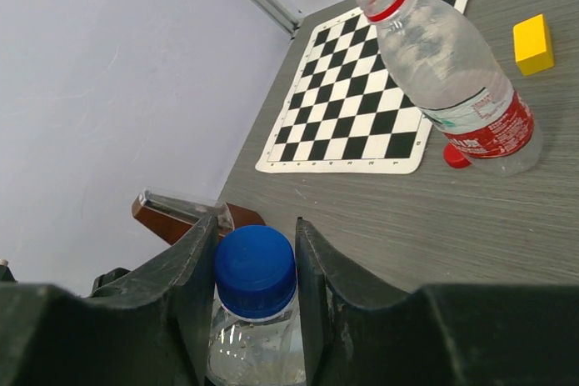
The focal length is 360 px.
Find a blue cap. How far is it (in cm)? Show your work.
Pixel: (255, 265)
Opposite edges: (248, 226), (262, 318)
Span in pixels = √((262 - 248)² + (318 - 226)²) = 93 px
Physical span ≈ 3.2 cm
Depth = focal length × physical span / span in pixels = 360 × 3.2 / 93 = 12.4 cm
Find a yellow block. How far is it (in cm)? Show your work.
Pixel: (532, 35)
Opposite edges: (528, 20), (536, 71)
Span in pixels = √((536 - 528)² + (71 - 20)²) = 52 px
Physical span ≈ 5.3 cm
Depth = focal length × physical span / span in pixels = 360 × 5.3 / 52 = 36.7 cm
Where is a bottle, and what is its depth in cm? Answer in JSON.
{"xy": [444, 68], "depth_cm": 24.1}
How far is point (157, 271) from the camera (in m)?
0.089
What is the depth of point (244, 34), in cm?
82.7
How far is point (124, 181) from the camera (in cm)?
72.8
